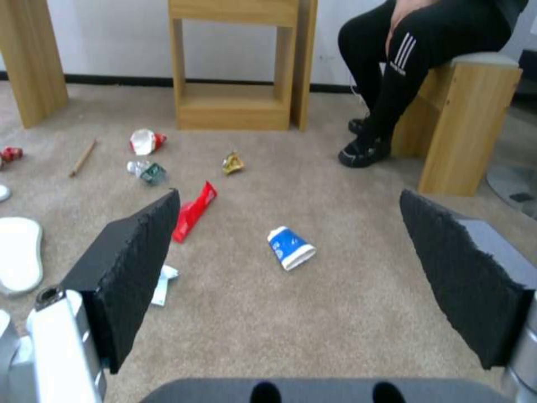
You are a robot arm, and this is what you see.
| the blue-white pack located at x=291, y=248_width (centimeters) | 9.1 |
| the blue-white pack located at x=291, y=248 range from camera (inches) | 30.2 |
